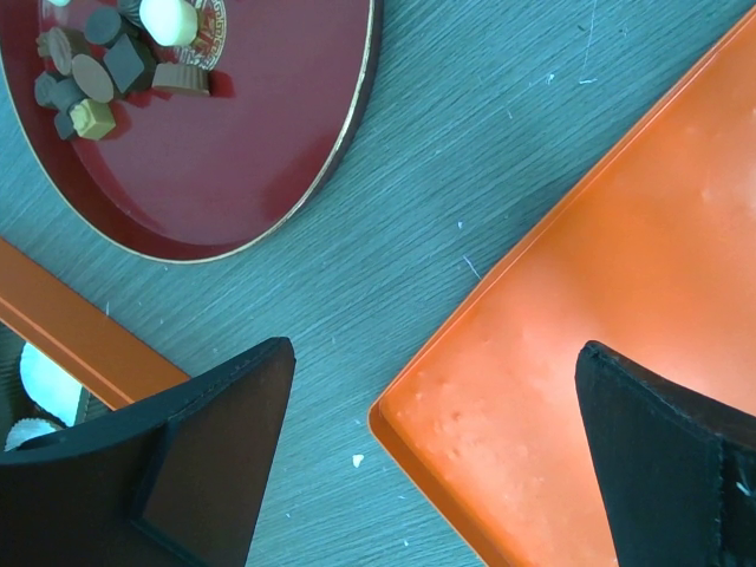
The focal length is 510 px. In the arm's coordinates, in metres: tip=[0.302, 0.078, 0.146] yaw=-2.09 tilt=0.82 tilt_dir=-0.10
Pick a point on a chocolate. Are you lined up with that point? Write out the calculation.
Chocolate: pixel (180, 79)
Going straight down, the gripper lands at: (533, 290)
Error right in the picture ~ -0.209 m
Error up in the picture ~ 0.120 m
Picture right, in the arm's axes = (cos(yaw), sin(yaw)) = (cos(-2.09), sin(-2.09)) = (-0.496, -0.868)
Picture up, in the arm's axes = (-sin(yaw), cos(yaw)) = (0.868, -0.496)
Move = error right * picture right + error up * picture up = -0.209 * (-0.496, -0.868) + 0.120 * (0.868, -0.496) = (0.208, 0.122) m
New position = tip + move = (0.302, 0.078) + (0.208, 0.122) = (0.510, 0.200) m
Distance to move = sqrt(0.208**2 + 0.122**2) = 0.241 m
Lined up (within 0.02 m)? 0.241 >= 0.02, so no
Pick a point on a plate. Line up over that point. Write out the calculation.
Plate: pixel (208, 165)
Going straight down, the gripper lands at: (533, 290)
Error right in the picture ~ -0.216 m
Error up in the picture ~ 0.072 m
Picture right, in the arm's axes = (cos(yaw), sin(yaw)) = (cos(-2.09), sin(-2.09)) = (-0.496, -0.868)
Picture up, in the arm's axes = (-sin(yaw), cos(yaw)) = (0.868, -0.496)
Move = error right * picture right + error up * picture up = -0.216 * (-0.496, -0.868) + 0.072 * (0.868, -0.496) = (0.170, 0.152) m
New position = tip + move = (0.302, 0.078) + (0.170, 0.152) = (0.472, 0.230) m
Distance to move = sqrt(0.170**2 + 0.152**2) = 0.228 m
Already lined up (within 0.02 m)? 0.228 >= 0.02, so no
